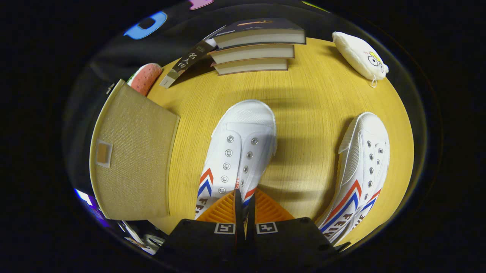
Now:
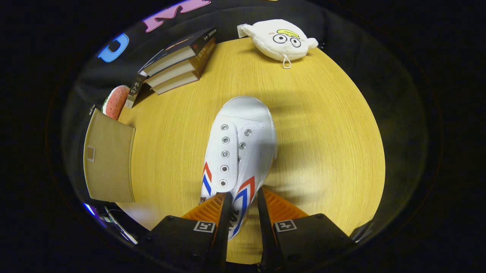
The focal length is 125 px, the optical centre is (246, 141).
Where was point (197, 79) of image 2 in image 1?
[286, 69]
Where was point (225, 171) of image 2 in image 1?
[368, 189]
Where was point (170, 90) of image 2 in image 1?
[240, 73]
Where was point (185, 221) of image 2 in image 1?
on the gripper
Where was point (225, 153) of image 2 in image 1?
[371, 173]
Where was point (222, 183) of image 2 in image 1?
[363, 201]
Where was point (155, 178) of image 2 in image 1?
hidden
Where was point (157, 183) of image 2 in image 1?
hidden
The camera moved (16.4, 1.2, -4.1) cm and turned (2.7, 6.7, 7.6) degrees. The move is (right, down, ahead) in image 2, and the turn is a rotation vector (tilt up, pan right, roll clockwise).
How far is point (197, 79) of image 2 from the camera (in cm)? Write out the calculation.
In image 1: (286, 69)
Lens distortion: too large to triangulate
Estimated depth ≈ 27.1 cm
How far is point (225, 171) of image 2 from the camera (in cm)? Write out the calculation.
In image 1: (368, 189)
Lens distortion: too large to triangulate
Estimated depth ≈ 13.3 cm
